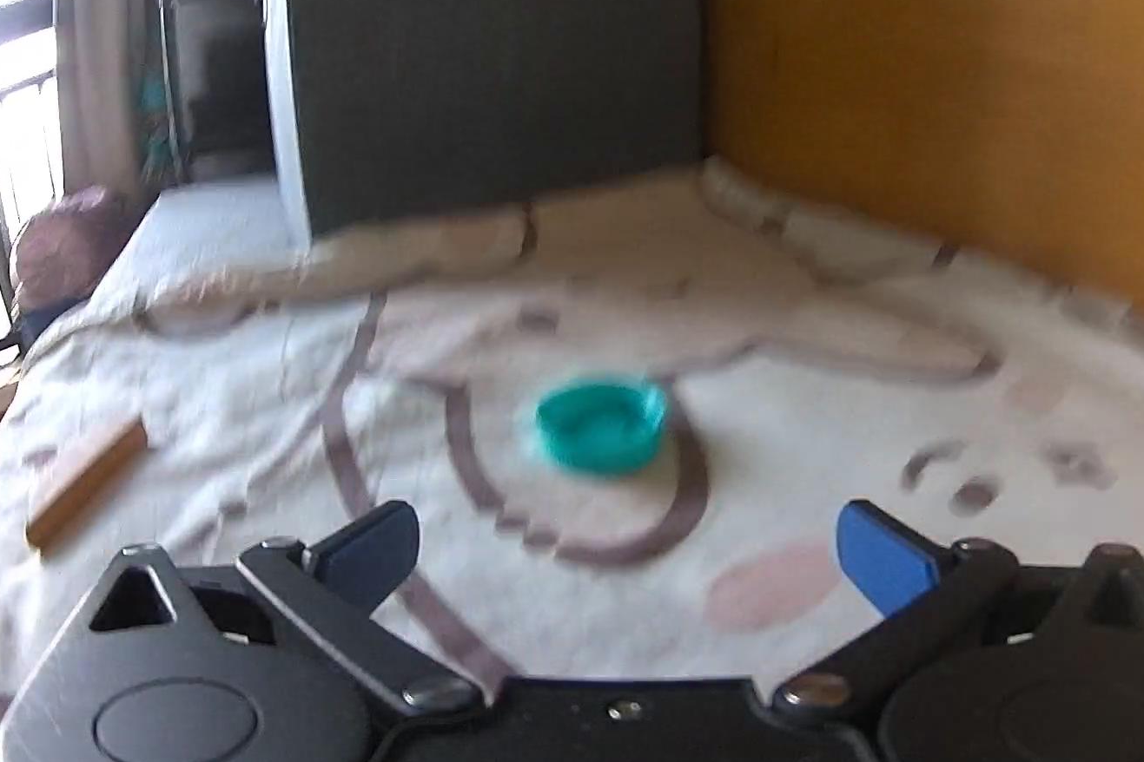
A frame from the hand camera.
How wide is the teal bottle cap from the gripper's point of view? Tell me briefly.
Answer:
Probably around 5.4 cm.
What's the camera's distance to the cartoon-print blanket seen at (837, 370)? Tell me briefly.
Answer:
The cartoon-print blanket sits about 30.9 cm away.
